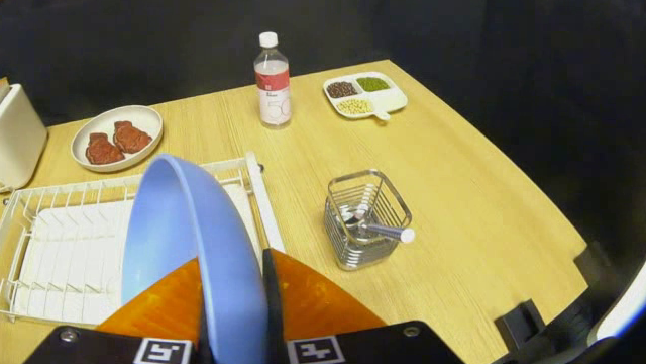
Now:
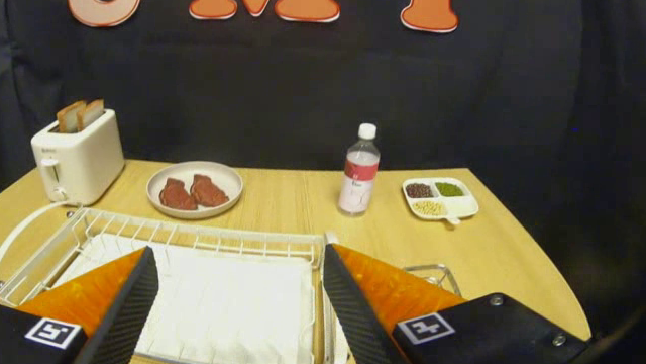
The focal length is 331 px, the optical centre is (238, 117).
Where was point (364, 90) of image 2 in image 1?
[265, 0]
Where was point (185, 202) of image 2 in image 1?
[111, 154]
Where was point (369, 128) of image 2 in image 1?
[270, 36]
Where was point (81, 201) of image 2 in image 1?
[13, 185]
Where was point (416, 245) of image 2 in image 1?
[349, 148]
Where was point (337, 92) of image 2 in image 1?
[237, 7]
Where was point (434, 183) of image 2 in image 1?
[355, 79]
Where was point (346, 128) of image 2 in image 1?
[252, 41]
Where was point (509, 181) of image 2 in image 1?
[436, 72]
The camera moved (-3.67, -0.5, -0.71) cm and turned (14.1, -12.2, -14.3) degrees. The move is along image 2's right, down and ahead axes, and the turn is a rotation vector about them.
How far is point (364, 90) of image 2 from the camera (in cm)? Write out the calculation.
In image 1: (265, 0)
Lens distortion: too large to triangulate
Estimated depth ≈ 71.9 cm
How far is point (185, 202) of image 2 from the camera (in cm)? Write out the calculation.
In image 1: (111, 154)
Lens distortion: too large to triangulate
Estimated depth ≈ 57.4 cm
